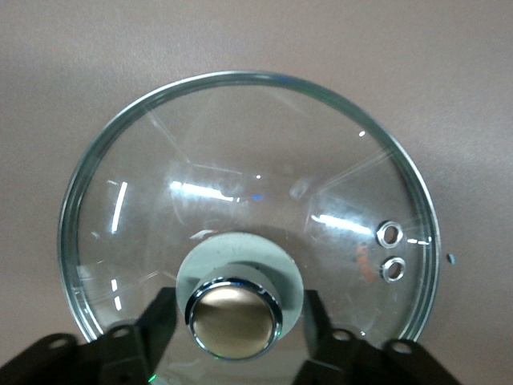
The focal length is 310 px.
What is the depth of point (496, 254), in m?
0.197
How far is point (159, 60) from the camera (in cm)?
18.0
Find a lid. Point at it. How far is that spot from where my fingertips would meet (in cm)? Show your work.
Where the fingertips would meet: at (239, 313), depth ≈ 16.4 cm
Lid: at (255, 180), depth ≈ 19.2 cm
Ahead = object depth - fingertip depth = 19.2 - 16.4 = 2.8 cm
Right of the fingertips ≈ 0.8 cm
Down from the fingertips ≈ -7.2 cm
Distance = √(ahead² + right² + down²) = √(2.8² + 0.8² + (-7.2)²) = 7.8 cm
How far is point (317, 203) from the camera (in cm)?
19.3
